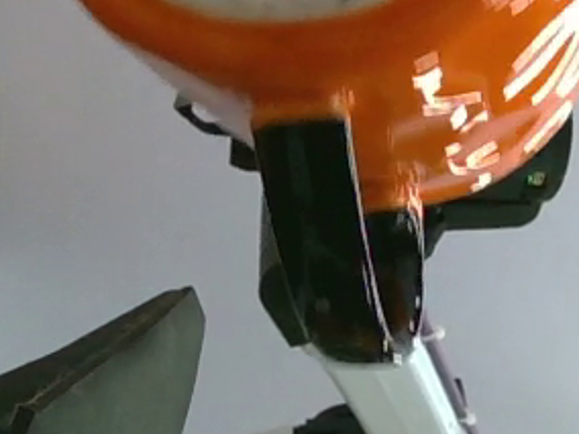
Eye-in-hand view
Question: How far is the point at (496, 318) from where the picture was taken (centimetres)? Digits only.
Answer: 88.4

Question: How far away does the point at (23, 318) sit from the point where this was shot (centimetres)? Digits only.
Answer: 88.6

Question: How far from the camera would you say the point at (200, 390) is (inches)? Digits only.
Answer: 36.5

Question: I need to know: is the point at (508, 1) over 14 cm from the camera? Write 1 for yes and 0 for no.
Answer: 0

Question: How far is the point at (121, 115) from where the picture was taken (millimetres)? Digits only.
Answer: 803

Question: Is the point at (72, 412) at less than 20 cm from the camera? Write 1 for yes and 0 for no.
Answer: 1

